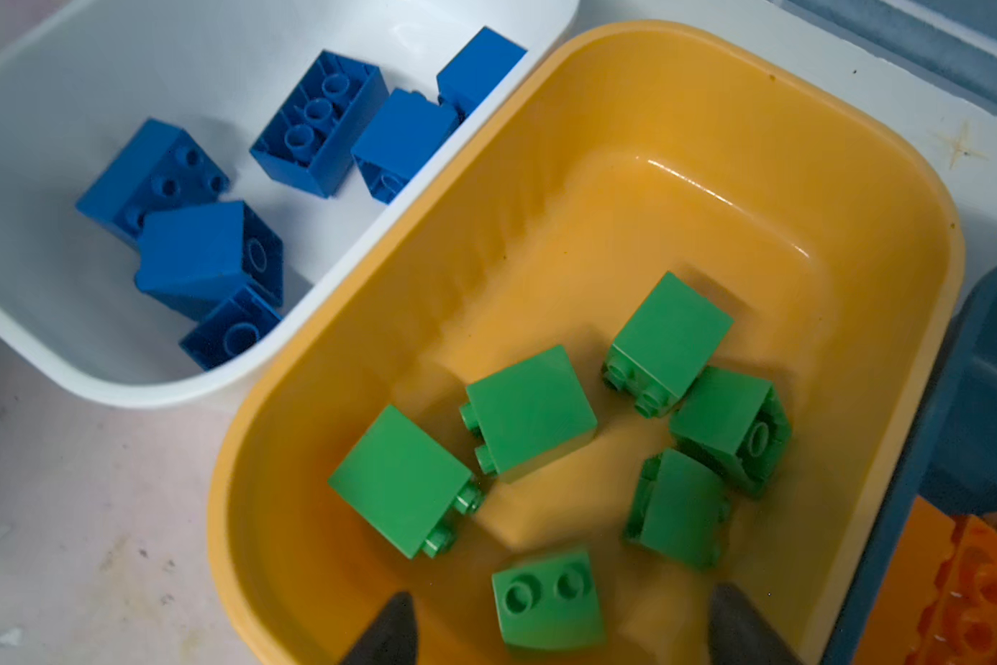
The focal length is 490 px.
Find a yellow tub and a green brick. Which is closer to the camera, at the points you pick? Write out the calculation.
Yellow tub: pixel (663, 155), depth ~ 23.9 cm
Green brick: pixel (399, 478), depth ~ 16.4 cm
Comparison: 16.4 < 23.9
Closer: green brick
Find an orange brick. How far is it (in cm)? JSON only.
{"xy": [888, 643], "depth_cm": 15.2}
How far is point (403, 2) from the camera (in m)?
0.268
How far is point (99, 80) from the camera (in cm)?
20.1
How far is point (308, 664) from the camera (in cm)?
12.0
